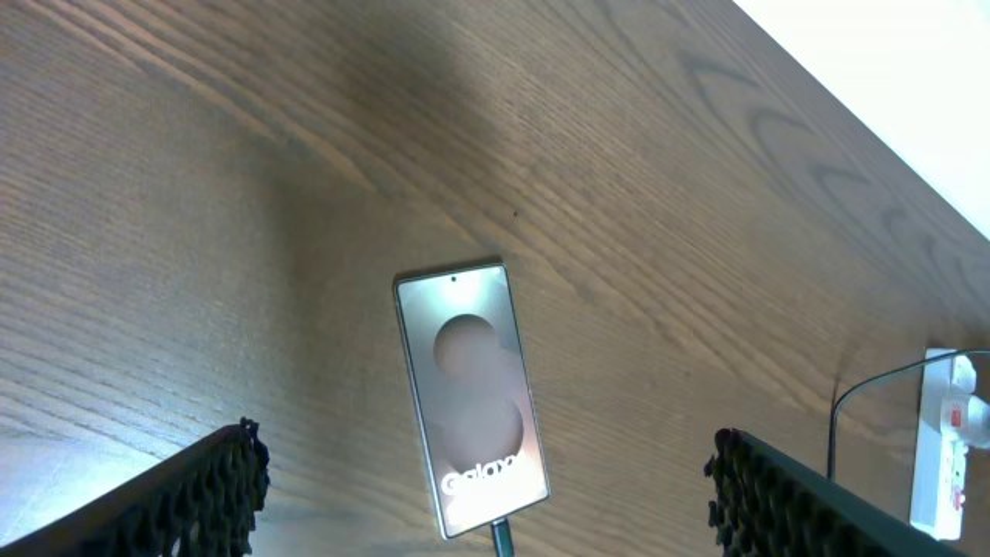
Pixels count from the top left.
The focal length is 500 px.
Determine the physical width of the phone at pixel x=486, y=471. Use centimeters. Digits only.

7.7

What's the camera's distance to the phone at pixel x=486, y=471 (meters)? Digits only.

0.322

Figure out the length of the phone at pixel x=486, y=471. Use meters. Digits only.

0.162

